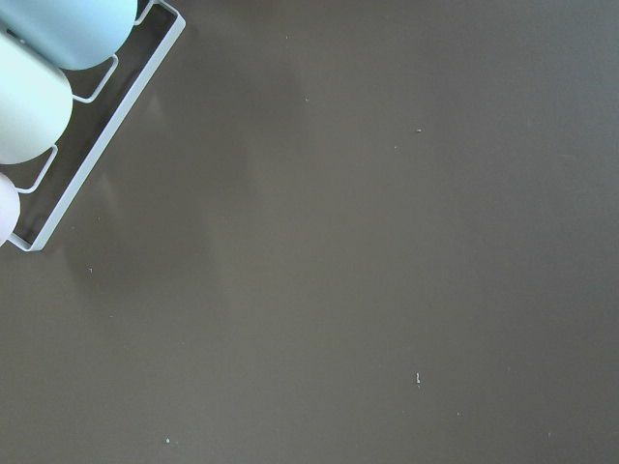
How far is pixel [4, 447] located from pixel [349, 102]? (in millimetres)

406 millimetres

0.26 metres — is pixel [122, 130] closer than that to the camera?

no

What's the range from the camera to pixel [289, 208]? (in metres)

0.358 metres

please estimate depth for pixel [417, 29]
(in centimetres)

35.0 centimetres

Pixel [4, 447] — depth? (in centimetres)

37.7 centimetres

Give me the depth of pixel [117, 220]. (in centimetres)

36.8 centimetres

